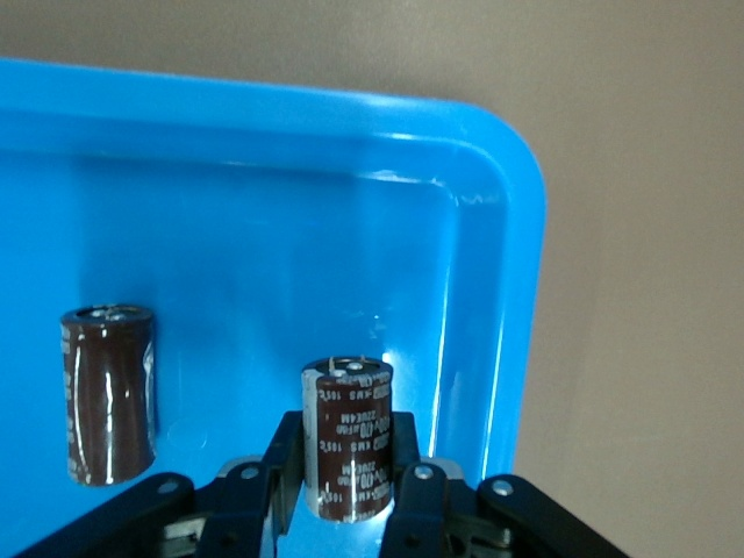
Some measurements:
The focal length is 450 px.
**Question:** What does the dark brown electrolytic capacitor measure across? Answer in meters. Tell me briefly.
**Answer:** Looks like 0.027 m.

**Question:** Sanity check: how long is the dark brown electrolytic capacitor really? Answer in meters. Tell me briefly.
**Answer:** close to 0.051 m

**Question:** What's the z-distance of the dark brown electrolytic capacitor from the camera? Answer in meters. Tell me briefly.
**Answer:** 0.134 m or so.

